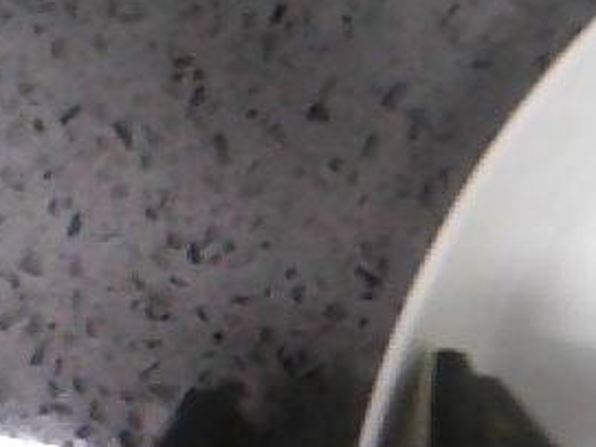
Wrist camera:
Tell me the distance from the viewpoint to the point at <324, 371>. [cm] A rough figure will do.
13 centimeters

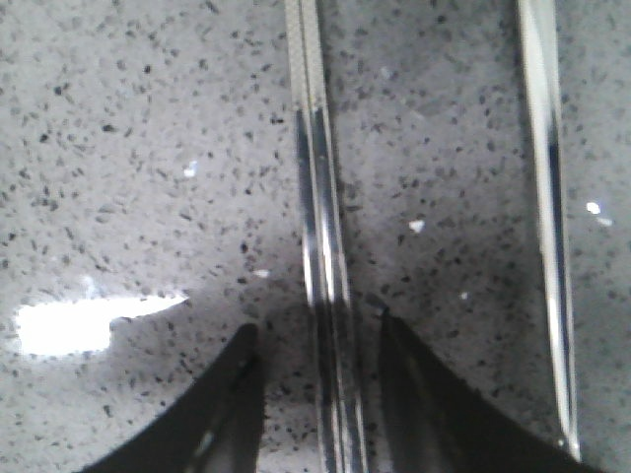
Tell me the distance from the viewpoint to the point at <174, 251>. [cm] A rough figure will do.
12 centimeters

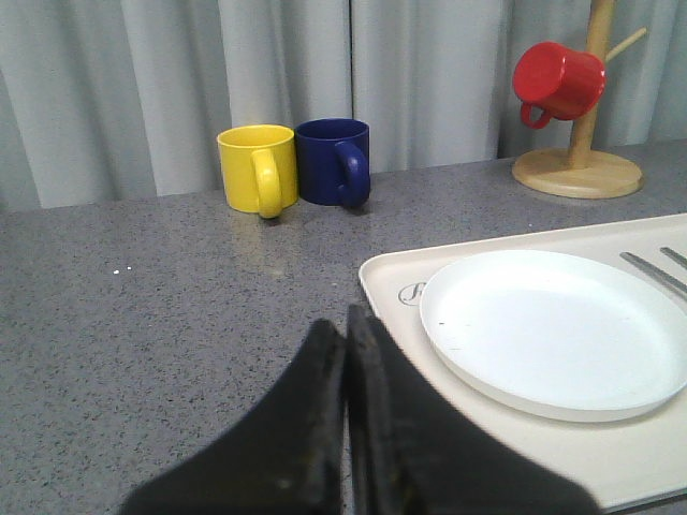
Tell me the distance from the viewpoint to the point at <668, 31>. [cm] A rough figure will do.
70 centimeters

